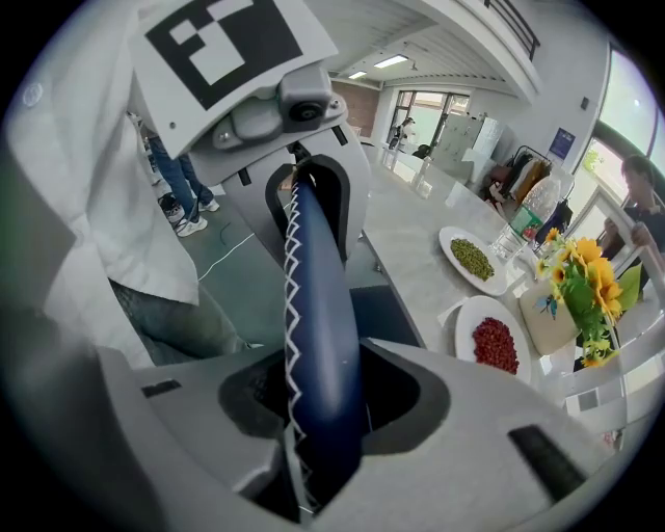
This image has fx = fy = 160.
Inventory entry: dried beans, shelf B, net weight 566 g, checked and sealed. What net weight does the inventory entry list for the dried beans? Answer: 566 g
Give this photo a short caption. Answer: Robot gripper beside a table indoors
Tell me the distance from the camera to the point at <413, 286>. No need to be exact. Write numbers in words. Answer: Eighteen centimetres
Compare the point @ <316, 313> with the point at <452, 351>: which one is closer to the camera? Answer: The point @ <316, 313>
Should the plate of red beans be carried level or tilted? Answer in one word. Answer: Level
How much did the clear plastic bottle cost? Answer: Can't tell from the photo
